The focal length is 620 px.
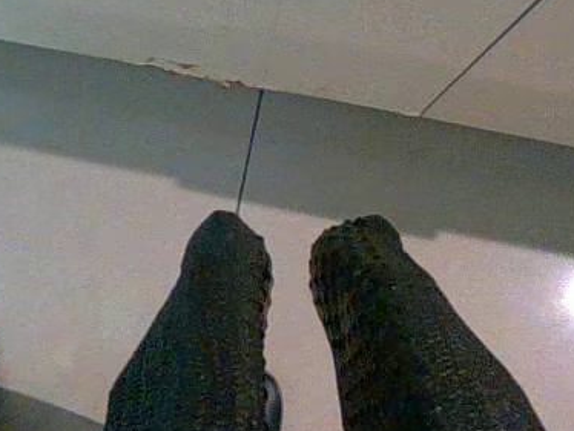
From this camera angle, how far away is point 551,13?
0.386 metres

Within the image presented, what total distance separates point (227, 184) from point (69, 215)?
17.4 cm

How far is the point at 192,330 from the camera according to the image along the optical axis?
0.068m

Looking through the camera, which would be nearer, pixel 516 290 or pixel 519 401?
pixel 519 401

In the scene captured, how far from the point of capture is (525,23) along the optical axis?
0.404 metres

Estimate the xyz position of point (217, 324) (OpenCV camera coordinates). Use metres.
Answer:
(-0.008, 0.012, 0.068)

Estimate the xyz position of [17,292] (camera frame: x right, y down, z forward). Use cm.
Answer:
(-28.7, 8.1, 64.0)

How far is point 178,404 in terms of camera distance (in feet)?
0.200

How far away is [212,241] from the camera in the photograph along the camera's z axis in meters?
0.086

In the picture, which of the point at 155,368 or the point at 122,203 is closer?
the point at 155,368

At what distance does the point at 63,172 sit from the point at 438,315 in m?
0.640

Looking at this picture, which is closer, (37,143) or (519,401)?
(519,401)

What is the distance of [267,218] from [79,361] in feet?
0.813

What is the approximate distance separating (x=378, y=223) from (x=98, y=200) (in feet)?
1.950

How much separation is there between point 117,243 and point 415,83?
34.5 centimetres

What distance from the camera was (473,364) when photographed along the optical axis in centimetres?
6.8

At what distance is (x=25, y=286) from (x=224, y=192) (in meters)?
0.234

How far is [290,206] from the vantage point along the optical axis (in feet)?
2.177

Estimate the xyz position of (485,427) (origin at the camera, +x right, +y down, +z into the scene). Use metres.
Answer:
(0.019, 0.021, 0.062)

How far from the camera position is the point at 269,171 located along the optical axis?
2.186 feet

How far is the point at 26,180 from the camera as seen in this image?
0.653m
